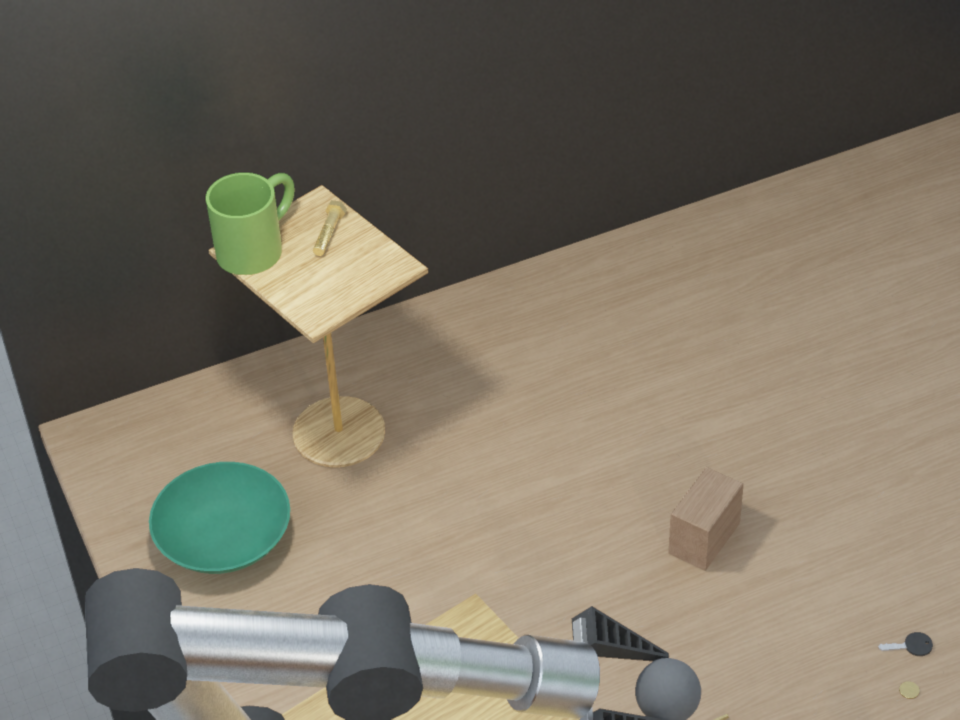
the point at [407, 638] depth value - 1.65 m.
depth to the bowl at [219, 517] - 2.15 m.
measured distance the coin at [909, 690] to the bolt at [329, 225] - 0.74 m.
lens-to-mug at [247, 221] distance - 1.98 m.
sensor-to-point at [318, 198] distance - 2.11 m.
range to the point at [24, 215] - 2.06 m.
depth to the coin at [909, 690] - 1.98 m.
